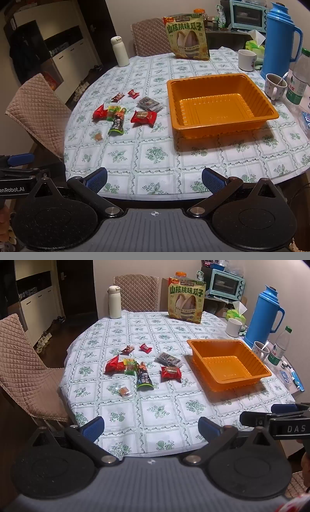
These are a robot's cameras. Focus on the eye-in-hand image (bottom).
range to the red packet near (x=114, y=364):
42 centimeters.
the tablecloth near (x=160, y=409) depth estimate:
35 centimeters.
viewer distance to the green-and-black packet near (x=143, y=378):
40 centimeters.
farther target (the spot at pixel (x=181, y=342), the tray near (x=226, y=364)):
The spot at pixel (x=181, y=342).
distance camera to the spot at pixel (x=135, y=349):
52 centimeters.
